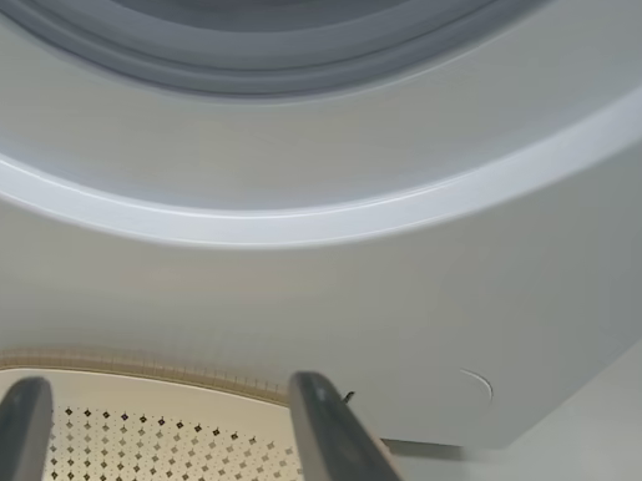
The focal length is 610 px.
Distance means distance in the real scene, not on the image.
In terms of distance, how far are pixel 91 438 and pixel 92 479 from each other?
0.052 meters

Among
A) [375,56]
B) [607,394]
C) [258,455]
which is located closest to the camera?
[375,56]

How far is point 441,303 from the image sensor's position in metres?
0.367

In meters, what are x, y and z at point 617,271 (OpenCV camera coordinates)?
(0.154, 0.018, 0.370)

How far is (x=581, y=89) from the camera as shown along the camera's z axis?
0.286m

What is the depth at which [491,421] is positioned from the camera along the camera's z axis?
19.52 inches

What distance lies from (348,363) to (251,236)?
141 millimetres

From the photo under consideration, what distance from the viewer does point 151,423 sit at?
344 mm

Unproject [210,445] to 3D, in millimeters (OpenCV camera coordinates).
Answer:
(-65, 125, 359)

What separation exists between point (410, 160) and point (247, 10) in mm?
99

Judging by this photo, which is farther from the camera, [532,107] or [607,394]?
[607,394]

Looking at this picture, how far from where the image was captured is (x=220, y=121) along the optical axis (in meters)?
0.261

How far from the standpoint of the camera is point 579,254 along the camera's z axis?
353 mm

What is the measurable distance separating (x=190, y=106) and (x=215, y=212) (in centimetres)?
6.2

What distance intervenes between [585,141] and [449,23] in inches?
3.29

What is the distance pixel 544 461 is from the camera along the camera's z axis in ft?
1.971

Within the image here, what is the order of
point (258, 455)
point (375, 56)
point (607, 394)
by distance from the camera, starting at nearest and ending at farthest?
point (375, 56), point (258, 455), point (607, 394)

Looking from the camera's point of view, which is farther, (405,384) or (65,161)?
(405,384)

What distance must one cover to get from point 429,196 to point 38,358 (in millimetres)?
232

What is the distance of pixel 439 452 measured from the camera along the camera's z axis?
0.564 m

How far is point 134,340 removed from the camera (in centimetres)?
34.4

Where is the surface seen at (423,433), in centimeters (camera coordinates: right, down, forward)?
(8.0, 15.3, 50.0)

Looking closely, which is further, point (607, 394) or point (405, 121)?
point (607, 394)
